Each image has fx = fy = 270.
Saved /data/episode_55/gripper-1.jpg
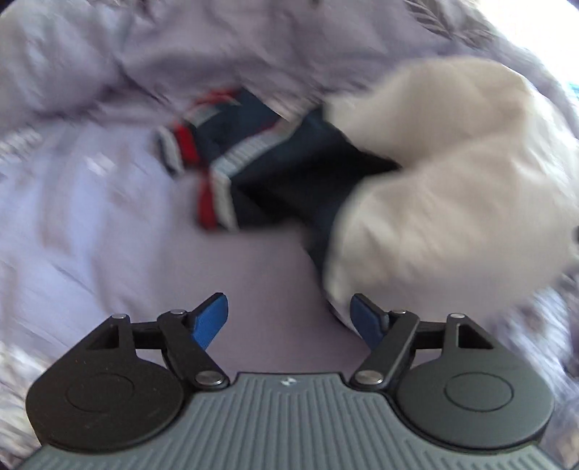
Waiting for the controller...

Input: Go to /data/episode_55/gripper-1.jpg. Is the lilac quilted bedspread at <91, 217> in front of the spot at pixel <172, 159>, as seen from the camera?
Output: Yes.
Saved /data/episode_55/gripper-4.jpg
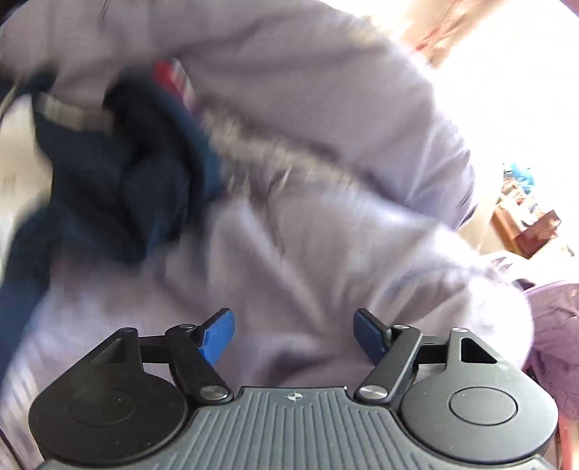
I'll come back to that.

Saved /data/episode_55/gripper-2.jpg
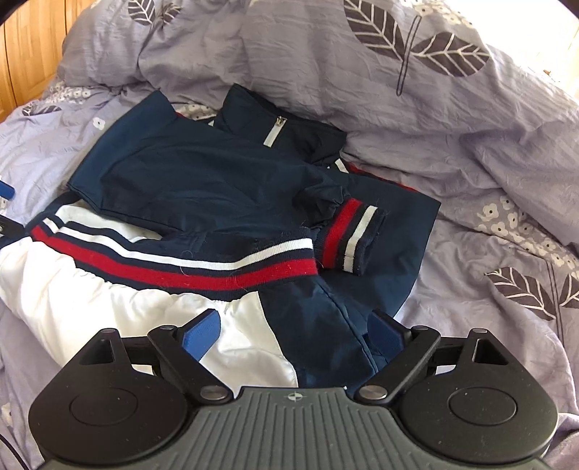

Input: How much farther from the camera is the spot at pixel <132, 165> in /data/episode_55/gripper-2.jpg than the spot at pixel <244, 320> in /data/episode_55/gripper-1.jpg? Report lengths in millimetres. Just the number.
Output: 72
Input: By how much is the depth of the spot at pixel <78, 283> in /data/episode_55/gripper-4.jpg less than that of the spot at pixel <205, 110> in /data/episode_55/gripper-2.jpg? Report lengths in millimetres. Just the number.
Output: 255
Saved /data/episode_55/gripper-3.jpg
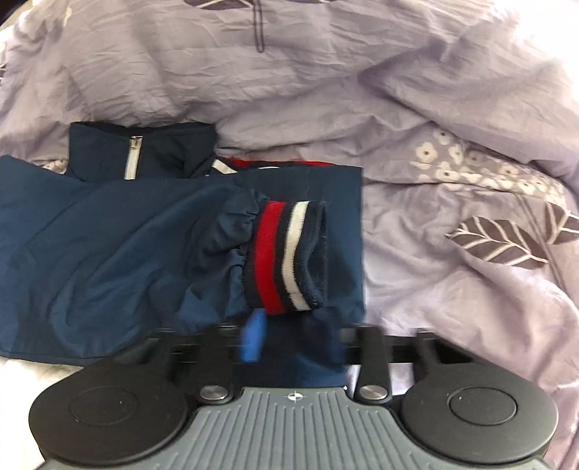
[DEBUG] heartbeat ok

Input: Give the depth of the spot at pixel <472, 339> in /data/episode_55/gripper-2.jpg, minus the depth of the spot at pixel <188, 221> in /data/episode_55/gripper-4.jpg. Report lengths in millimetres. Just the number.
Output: -157
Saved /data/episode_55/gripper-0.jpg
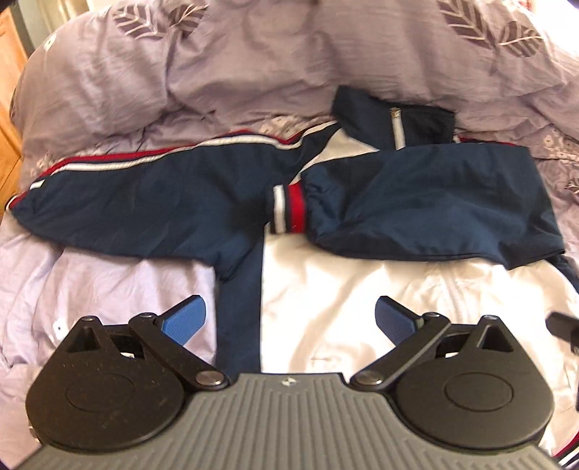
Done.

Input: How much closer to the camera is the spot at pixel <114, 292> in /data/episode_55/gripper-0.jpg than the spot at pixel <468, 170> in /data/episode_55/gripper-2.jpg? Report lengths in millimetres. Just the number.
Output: 65
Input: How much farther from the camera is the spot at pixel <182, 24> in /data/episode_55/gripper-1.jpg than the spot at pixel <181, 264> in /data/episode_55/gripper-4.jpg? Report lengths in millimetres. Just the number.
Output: 64
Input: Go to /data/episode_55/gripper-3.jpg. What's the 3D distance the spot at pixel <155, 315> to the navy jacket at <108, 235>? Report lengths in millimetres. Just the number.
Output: 96
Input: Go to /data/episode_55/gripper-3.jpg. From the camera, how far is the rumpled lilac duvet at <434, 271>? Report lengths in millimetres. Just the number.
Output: 223
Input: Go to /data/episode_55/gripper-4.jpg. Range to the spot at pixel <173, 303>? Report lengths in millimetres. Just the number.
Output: 193
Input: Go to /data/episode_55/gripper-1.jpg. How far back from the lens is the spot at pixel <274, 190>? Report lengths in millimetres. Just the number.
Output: 267
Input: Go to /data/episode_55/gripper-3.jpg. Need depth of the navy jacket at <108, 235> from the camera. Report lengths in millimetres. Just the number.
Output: 202
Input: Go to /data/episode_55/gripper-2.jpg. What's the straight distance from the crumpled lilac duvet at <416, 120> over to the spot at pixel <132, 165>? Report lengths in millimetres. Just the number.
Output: 376
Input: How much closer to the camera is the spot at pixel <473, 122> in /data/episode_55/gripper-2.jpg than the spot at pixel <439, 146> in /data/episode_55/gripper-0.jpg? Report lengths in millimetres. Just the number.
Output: 56
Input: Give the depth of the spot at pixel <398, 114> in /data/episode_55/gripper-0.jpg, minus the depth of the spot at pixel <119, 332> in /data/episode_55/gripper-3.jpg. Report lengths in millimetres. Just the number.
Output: 192
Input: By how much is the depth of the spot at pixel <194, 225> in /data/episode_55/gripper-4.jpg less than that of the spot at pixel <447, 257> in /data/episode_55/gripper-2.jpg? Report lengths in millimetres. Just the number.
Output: 66
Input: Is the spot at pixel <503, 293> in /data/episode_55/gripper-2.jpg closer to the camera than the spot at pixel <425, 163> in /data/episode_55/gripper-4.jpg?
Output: Yes.
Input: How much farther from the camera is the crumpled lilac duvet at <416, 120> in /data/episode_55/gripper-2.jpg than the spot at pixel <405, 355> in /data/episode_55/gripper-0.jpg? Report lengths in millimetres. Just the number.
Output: 231
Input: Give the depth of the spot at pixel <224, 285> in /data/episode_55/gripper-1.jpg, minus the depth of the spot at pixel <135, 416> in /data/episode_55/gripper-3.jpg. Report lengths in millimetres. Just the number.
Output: 196
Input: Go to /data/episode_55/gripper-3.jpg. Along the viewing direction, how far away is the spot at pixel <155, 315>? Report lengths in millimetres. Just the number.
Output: 170
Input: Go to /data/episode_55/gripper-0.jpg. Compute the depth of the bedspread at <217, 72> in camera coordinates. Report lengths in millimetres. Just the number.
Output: 319
